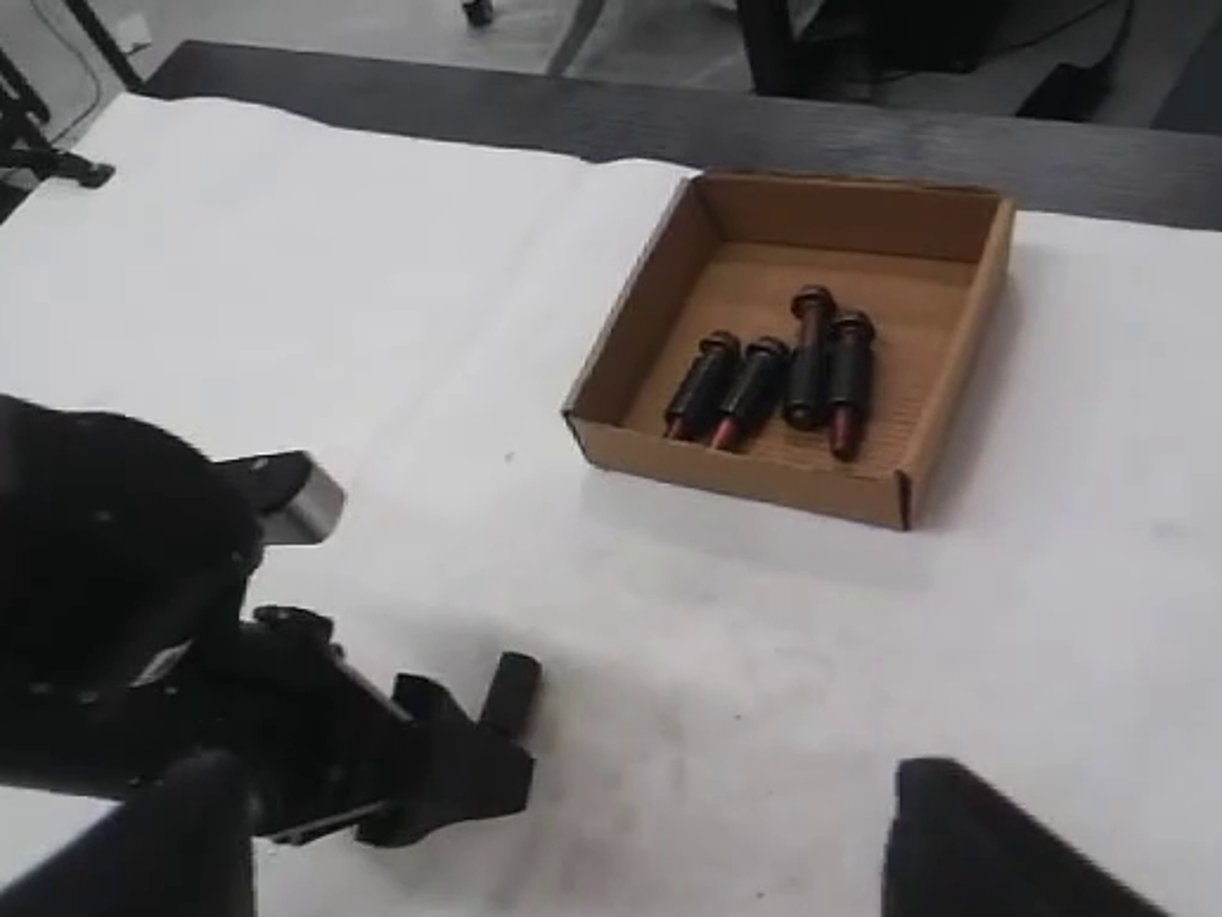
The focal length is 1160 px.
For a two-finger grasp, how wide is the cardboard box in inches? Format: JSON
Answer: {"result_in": 6.3}
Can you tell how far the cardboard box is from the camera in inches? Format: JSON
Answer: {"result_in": 21.7}
